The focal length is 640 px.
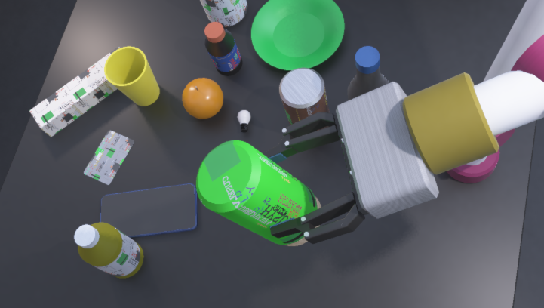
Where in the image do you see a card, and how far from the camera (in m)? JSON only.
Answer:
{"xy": [109, 157], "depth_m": 1.067}

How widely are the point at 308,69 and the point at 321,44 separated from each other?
16.4 cm

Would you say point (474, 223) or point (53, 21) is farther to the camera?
point (53, 21)

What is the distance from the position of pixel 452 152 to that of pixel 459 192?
43.7cm

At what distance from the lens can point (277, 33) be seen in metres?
1.099

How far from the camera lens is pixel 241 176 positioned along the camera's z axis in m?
0.559

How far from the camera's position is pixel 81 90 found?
1.080 meters

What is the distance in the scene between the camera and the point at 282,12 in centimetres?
110.8

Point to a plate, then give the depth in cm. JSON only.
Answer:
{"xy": [297, 29], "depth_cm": 109.5}

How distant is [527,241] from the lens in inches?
65.09

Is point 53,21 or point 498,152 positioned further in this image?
point 53,21

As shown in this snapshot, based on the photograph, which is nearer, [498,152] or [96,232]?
[96,232]

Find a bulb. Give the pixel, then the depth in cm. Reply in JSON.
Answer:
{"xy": [244, 120], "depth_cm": 103.1}

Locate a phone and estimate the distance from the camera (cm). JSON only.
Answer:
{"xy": [152, 210], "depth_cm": 101.0}

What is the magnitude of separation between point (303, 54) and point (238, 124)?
0.532 feet

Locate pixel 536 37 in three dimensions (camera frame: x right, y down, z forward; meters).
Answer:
(0.272, -0.120, 0.659)

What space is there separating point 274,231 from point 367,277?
0.368 m

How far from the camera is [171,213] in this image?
100.3cm

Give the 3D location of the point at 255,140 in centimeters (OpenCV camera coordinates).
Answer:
(-2.7, -2.1, 103.5)

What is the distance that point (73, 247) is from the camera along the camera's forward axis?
1017 millimetres

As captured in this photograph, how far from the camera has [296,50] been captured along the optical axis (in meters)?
1.080
